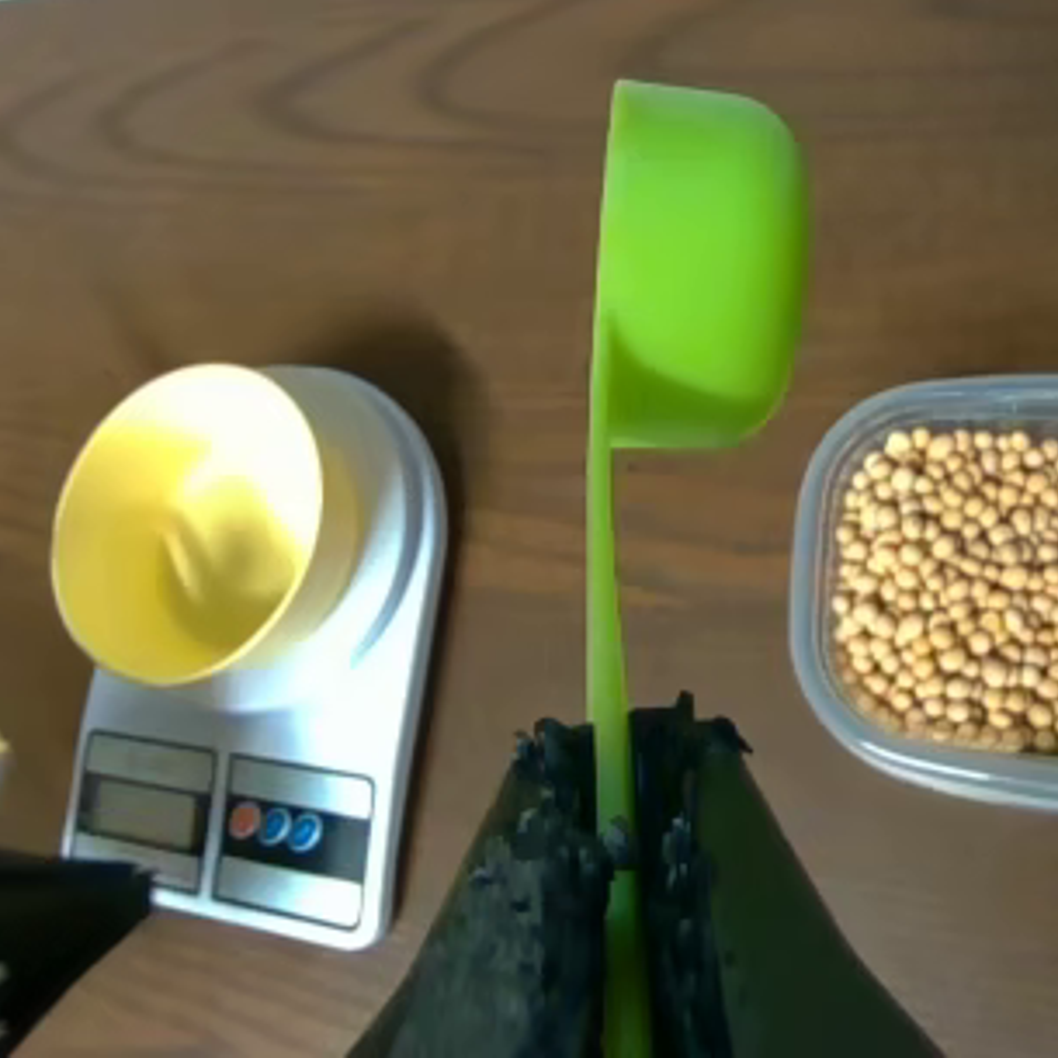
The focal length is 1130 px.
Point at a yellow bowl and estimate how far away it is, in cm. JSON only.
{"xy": [202, 525], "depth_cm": 45.4}
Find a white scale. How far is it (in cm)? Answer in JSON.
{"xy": [241, 768], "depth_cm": 44.0}
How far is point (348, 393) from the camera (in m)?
0.46
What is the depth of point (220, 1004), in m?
0.44
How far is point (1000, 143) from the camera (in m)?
0.44
